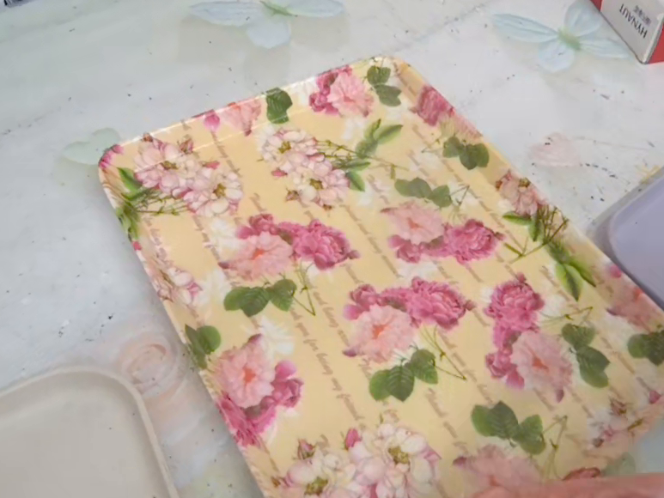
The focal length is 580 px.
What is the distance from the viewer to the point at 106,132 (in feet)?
1.34

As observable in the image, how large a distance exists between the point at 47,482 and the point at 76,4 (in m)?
0.36

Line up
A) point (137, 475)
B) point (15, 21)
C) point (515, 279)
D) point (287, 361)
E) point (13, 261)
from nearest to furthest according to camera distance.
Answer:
point (137, 475), point (287, 361), point (515, 279), point (13, 261), point (15, 21)

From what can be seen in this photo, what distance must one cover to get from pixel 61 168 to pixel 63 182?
11mm

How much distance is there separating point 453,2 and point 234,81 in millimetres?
207

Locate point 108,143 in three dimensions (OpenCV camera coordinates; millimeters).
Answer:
(-133, -60, 401)

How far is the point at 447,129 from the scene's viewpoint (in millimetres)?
392

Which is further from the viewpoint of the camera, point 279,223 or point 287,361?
point 279,223

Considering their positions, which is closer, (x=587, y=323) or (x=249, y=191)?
(x=587, y=323)

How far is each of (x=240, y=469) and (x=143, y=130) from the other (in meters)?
0.23

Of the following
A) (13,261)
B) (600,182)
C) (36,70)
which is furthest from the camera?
(36,70)

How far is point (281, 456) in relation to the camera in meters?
0.26

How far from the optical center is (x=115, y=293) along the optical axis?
32.7 cm

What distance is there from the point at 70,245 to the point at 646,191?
0.34 metres

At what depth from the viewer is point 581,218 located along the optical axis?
0.35 metres

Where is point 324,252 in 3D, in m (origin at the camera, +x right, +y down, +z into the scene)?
(-0.001, 0.002, 0.331)

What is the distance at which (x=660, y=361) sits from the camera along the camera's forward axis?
27.7 cm

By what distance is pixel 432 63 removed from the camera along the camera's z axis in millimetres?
451

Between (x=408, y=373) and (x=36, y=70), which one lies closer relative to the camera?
(x=408, y=373)

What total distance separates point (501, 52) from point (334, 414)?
0.32 meters

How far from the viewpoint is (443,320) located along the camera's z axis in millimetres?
299

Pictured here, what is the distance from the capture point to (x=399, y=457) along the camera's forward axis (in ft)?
0.84

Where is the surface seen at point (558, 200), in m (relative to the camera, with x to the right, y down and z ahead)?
(0.148, -0.030, 0.357)
